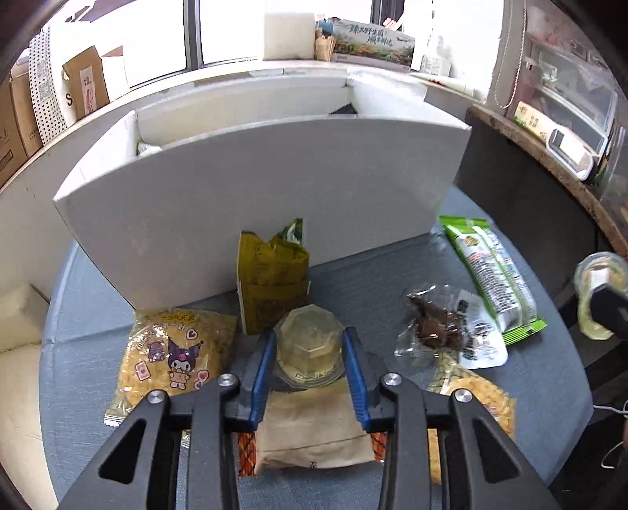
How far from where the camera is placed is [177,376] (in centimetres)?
12.2

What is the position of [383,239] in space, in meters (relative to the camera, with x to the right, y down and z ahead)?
(0.064, -0.028, 0.205)

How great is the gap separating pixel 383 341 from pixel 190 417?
0.436 ft

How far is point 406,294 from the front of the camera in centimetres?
18.4

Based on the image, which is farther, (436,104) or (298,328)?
(436,104)

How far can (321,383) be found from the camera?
0.12 m

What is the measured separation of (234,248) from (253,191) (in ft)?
0.14

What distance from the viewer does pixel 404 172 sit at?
0.15 metres

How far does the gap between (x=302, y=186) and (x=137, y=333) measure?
149 mm

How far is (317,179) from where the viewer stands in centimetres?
13.1

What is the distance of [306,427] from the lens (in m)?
0.11

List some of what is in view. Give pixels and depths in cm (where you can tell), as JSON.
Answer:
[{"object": "tan paper snack packet", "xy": [314, 428], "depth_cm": 10.9}, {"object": "upside-down clear jelly cup", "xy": [308, 345]}, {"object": "grey-blue table", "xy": [530, 392]}, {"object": "yellow cartoon noodle pack", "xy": [169, 353], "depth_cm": 13.0}]

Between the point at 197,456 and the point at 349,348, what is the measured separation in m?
0.08

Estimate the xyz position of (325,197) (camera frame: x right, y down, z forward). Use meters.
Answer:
(0.010, -0.046, 0.144)

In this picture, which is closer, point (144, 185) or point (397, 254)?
point (144, 185)

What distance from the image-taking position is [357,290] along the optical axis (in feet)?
0.61

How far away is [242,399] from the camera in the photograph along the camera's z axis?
7.2 centimetres

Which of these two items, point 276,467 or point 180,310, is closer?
point 276,467
